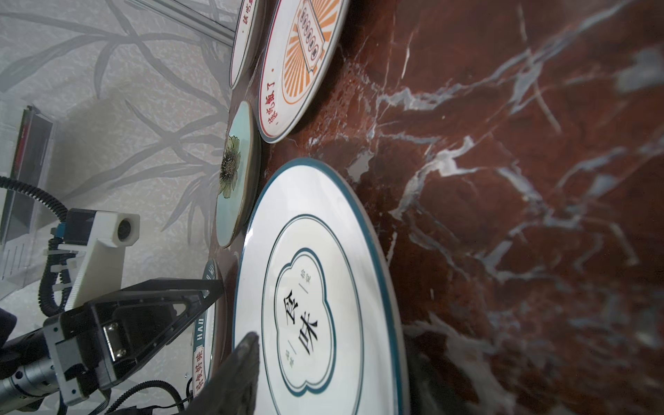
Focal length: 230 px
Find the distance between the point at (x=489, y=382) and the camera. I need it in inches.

It's 2.8 in away.

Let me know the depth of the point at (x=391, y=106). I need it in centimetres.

The camera is 12.1 cm from the point at (x=391, y=106).

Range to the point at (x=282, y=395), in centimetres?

Around 15.2 cm.

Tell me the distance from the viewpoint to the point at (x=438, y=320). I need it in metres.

Approximately 0.087 m.

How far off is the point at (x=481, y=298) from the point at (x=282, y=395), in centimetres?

Approximately 14.2 cm.

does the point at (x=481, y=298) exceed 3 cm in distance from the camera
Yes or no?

yes

